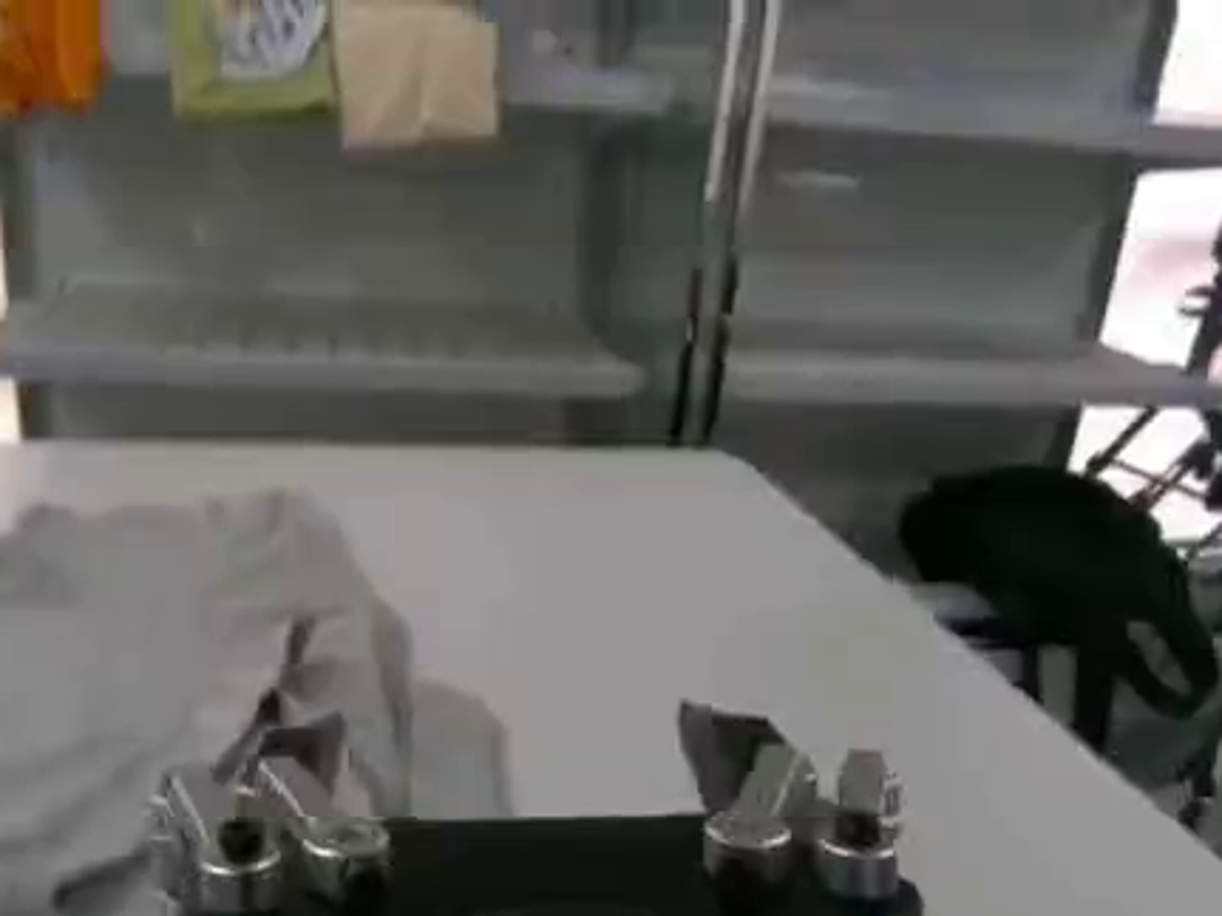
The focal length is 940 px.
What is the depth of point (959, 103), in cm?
123.4
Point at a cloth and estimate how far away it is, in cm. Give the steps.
Pixel: (248, 43)
Edges: (171, 59), (330, 59)
Apparent span = 330 - 171 = 159 px
True span ≈ 17.8 cm
Depth = focal length * true span / apparent span = 940 * 17.8 / 159 = 105.2 cm
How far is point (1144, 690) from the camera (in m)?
1.31
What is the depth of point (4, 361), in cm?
115.3
